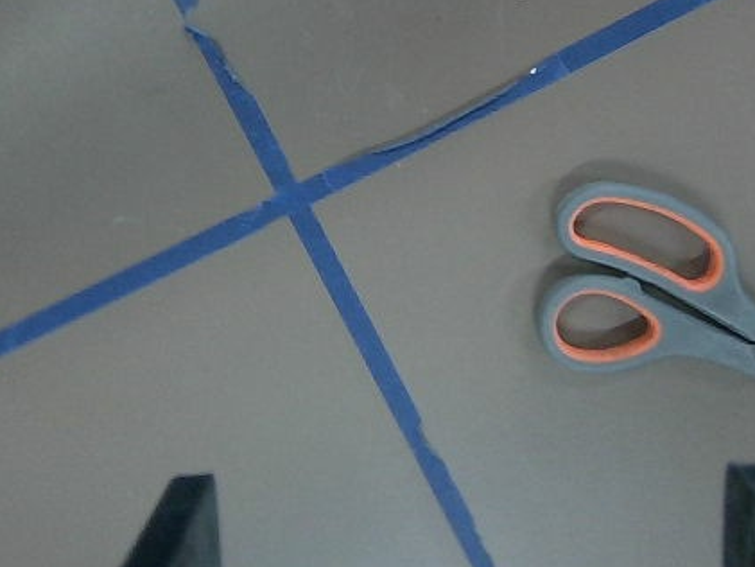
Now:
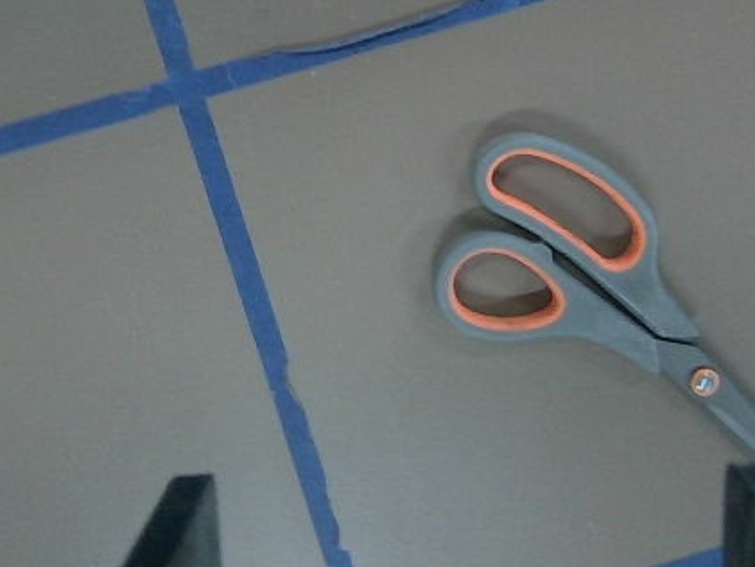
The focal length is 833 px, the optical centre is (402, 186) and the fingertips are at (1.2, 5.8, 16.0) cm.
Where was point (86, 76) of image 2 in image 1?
[207, 205]
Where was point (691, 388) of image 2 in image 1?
out of view
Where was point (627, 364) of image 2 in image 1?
[728, 372]
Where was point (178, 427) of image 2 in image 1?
[336, 494]
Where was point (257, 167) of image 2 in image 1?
[365, 256]
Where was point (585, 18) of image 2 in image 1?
[630, 72]
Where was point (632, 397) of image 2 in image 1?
[740, 401]
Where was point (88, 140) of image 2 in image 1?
[217, 259]
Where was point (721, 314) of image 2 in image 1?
out of view
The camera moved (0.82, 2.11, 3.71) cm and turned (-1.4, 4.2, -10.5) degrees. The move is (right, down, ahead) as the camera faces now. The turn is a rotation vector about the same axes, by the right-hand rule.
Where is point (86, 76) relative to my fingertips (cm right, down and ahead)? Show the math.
Match in image 1: (207, 205)
Lens distortion: small
Corrected for the turn = (207, 205) rotated by (1.4, -4.2, 10.5) degrees = (143, 143)
Parallax in y = 143 - 76 = 67 px
Pixels from centre = 143 - 186 = -43 px
Depth = (focal length * move down - pixels from centre * move ahead) / parallax = (833 * 2.11 - (-43) * 3.71) / 67 = (1757.63 - (-159.53)) / 67 = 1917.16 / 67 = 28.6 cm
Right of the camera = (x - centre x) * depth / focal length = (86 - 402) * 28.6 / 833 = -10.8 cm
Down from the camera = (y - centre y) * depth / focal length = (76 - 186) * 28.6 / 833 = -3.8 cm
From the fingertips = (right, down, depth) - fingertips = (-10.8, -3.8, 28.6) - (1.2, 5.8, 16.0) = (-12.0, -9.6, 12.6) cm
Would the fingertips close on that exact spot? no
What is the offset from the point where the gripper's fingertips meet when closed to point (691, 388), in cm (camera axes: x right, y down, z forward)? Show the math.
Match in image 1: out of view, so can't triangulate
Depth by eye ~ 31.3 cm
Right of the camera = (x - centre x) * depth / focal length = (691 - 402) * 31.3 / 833 = 10.9 cm
Down from the camera = (y - centre y) * depth / focal length = (388 - 186) * 31.3 / 833 = 7.6 cm
From the fingertips = (right, down, depth) - fingertips = (10.9, 7.6, 31.3) - (1.2, 5.8, 16.0) = (9.7, 1.8, 15.3) cm
Would the fingertips close on that exact spot? no
